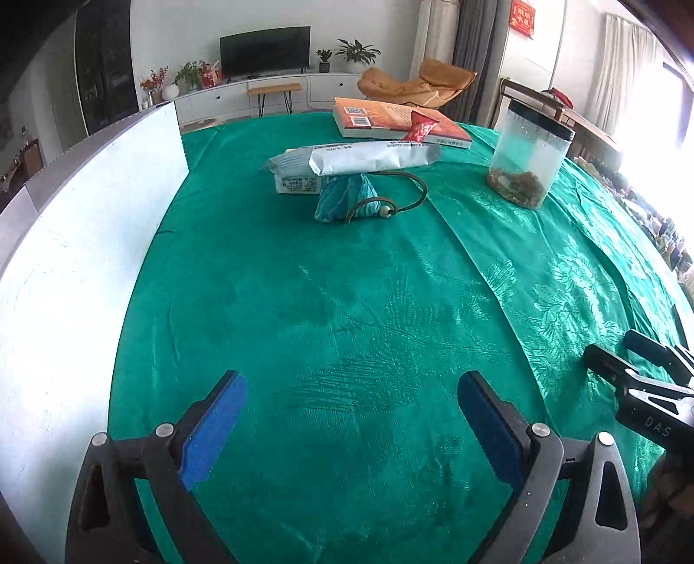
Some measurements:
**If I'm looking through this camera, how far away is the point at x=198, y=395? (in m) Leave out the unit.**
0.114

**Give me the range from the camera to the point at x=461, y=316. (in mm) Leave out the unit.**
156

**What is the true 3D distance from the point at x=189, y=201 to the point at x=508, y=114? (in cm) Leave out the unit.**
35.5

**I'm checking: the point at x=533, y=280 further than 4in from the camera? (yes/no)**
Yes.

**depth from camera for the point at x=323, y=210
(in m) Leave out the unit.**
0.191

